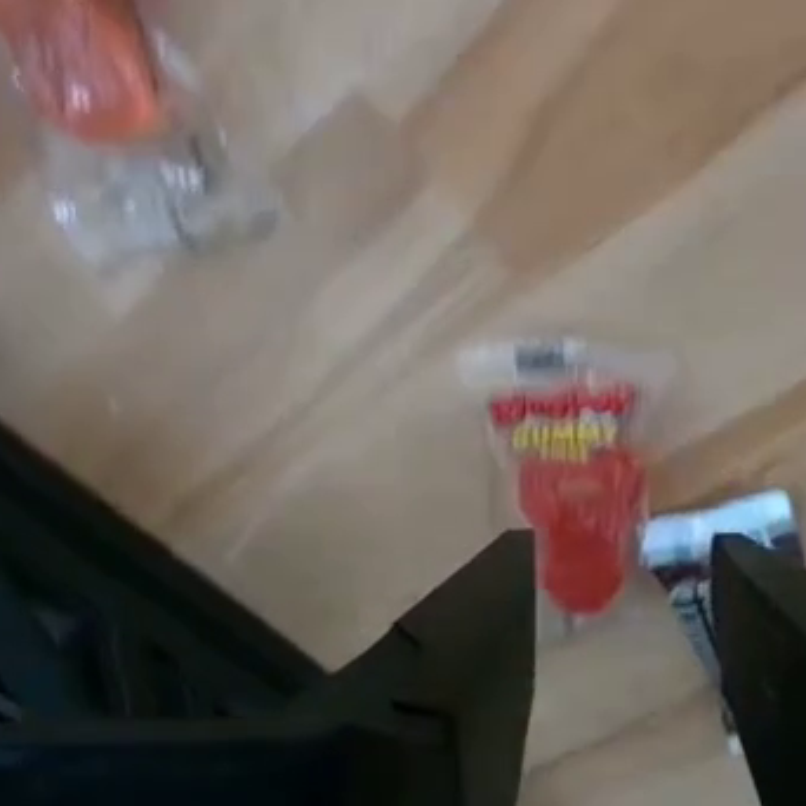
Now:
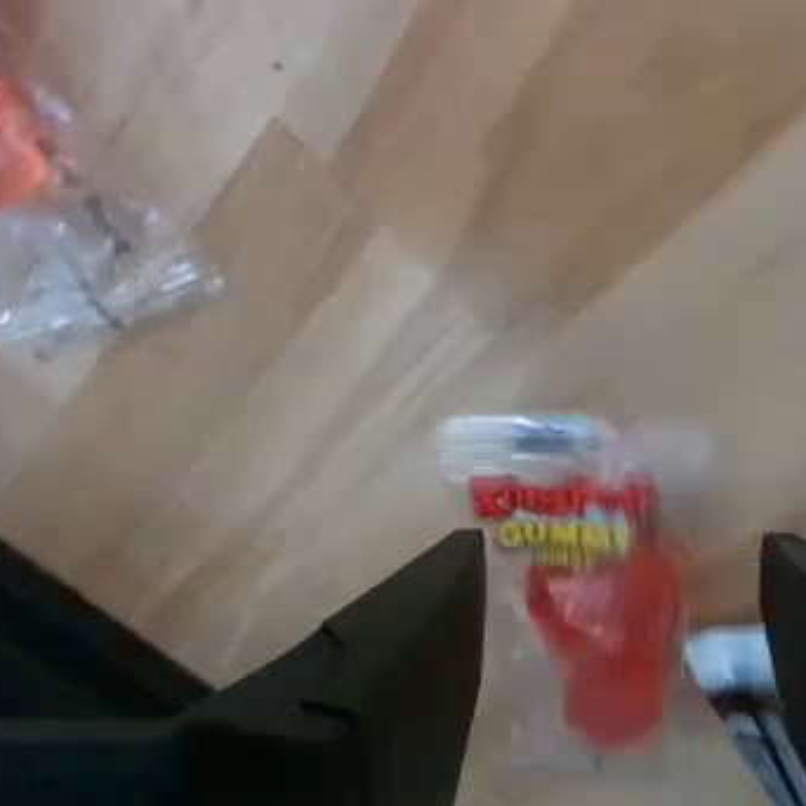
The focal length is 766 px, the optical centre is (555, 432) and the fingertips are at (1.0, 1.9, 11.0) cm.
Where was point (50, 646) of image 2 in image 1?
[77, 538]
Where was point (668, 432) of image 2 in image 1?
[644, 353]
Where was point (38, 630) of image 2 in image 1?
[66, 523]
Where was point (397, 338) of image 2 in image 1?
[431, 270]
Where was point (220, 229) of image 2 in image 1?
[294, 174]
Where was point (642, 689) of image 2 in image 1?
[607, 566]
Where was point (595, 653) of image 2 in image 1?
[572, 537]
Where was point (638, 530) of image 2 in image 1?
[618, 431]
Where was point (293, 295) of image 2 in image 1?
[349, 232]
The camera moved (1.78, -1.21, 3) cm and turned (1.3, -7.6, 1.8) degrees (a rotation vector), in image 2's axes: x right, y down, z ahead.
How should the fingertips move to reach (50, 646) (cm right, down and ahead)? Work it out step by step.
Match in image 1: (77, 538)
Lens distortion: small
With the camera's turn undone = (77, 538) rotated by (-1.3, 7.6, -1.8) degrees = (210, 560)
Disparity in x = 210 - 50 = 160 px
Pixels from centre = 210 - 555 = -345 px
Depth = (focal length × move right - pixels from centre × move ahead) / disparity = (766 × 1.78 - (-345) × 3) / 160 = (1363.48 - (-1035)) / 160 = 2398.48 / 160 = 15.0 cm
Right of the camera ≈ -10.0 cm
Down from the camera ≈ 4.3 cm
From the fingertips = (right, down, depth) - fingertips = (-10.0, 4.3, 15.0) - (1.0, 1.9, 11.0) = (-11.0, 2.4, 4.0) cm
If I closed now, would that point be between the fingertips? no
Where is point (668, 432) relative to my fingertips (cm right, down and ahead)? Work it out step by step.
Match in image 1: (644, 353)
Lens distortion: small
With the camera's turn undone = (644, 353) rotated by (-1.3, 7.6, -1.8) degrees = (747, 364)
Disparity in x = 747 - 668 = 79 px
Pixels from centre = 747 - 555 = 192 px
Depth = (focal length × move right - pixels from centre × move ahead) / disparity = (766 × 1.78 - 192 × 3) / 79 = (1363.48 - 576) / 79 = 787.48 / 79 = 10.0 cm
Right of the camera = (x - centre x) × depth / focal length = (668 - 555) × 10.0 / 766 = 1.5 cm
Down from the camera = (y - centre y) × depth / focal length = (432 - 432) × 10.0 / 766 = 0.0 cm
From the fingertips = (right, down, depth) - fingertips = (1.5, 0.0, 10.0) - (1.0, 1.9, 11.0) = (0.5, -1.9, -1.0) cm
If I closed now, would that point be between the fingertips? no
